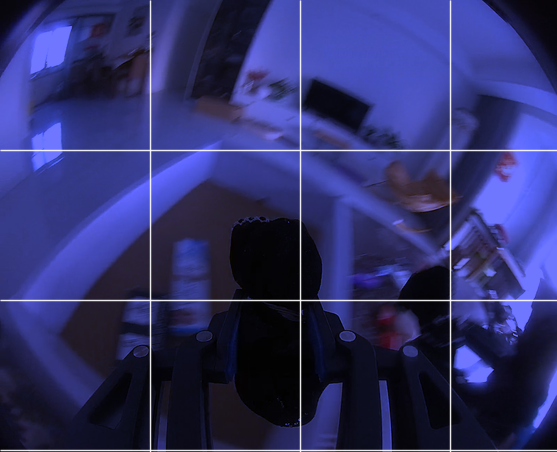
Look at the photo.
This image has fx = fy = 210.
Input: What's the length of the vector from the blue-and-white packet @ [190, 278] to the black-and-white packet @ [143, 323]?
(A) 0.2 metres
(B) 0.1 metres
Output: (B)
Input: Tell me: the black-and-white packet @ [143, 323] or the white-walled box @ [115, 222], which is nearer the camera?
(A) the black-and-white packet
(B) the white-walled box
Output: (A)
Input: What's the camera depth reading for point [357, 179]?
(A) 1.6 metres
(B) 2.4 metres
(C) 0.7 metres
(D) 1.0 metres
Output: (B)
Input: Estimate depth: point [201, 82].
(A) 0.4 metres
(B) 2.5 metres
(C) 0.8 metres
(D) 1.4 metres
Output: (B)
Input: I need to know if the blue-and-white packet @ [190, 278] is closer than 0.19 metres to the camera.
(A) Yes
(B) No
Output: (B)
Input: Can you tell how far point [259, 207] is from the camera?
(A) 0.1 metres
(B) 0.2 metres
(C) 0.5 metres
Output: (C)
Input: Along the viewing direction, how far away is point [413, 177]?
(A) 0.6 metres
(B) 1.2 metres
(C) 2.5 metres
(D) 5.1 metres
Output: (C)
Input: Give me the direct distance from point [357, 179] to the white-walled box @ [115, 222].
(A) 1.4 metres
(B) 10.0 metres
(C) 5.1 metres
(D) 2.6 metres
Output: (D)
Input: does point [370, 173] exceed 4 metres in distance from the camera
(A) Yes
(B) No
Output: (B)
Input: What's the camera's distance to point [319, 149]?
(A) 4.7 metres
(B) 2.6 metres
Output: (B)
